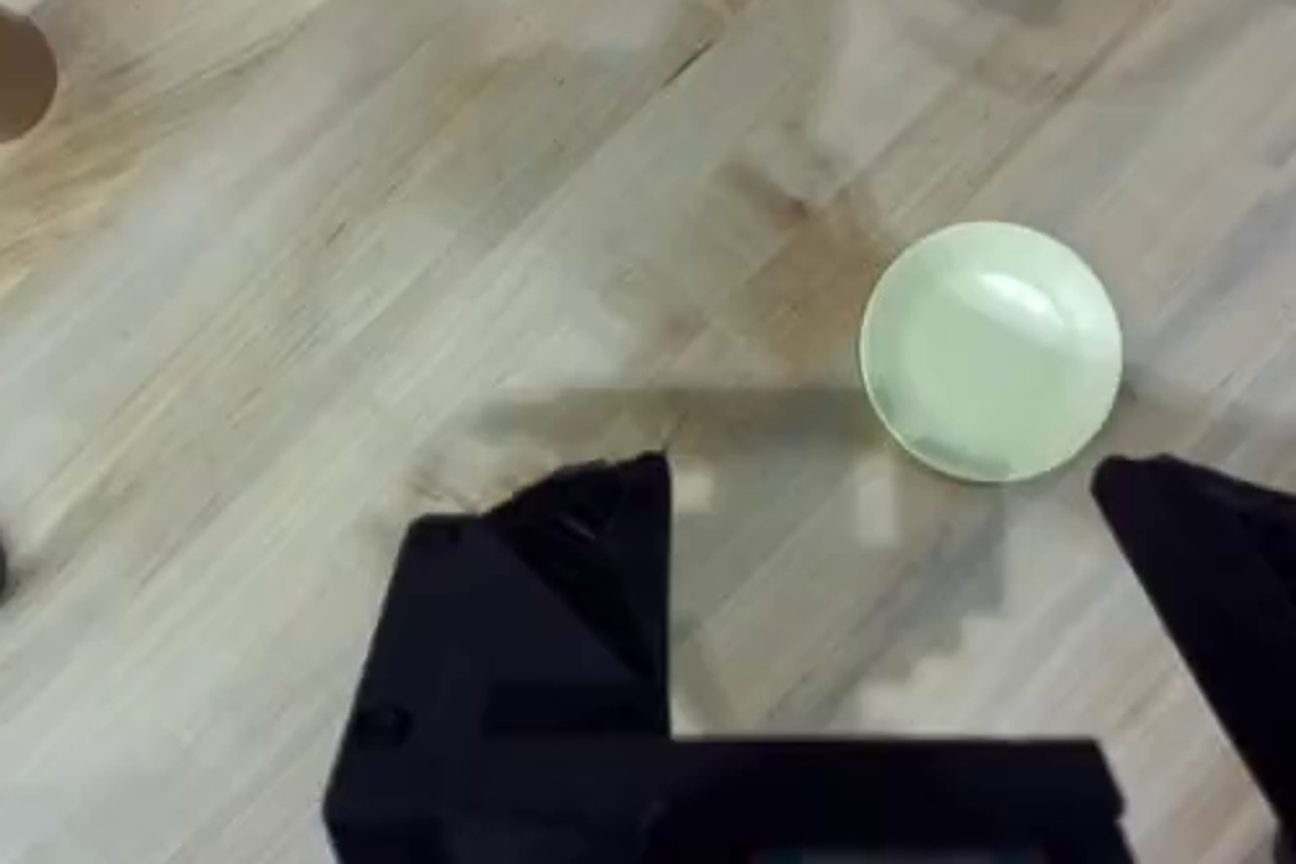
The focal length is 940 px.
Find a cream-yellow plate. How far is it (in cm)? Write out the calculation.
Pixel: (992, 324)
Endpoints: (860, 351), (1121, 351)
Apparent size = 1121 - 860 = 261 px
Actual size ≈ 11.3 cm
Distance = focal length × actual size / apparent size = 940 × 11.3 / 261 = 40.7 cm
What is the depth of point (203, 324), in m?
0.415
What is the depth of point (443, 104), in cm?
42.7
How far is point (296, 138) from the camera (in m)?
0.424
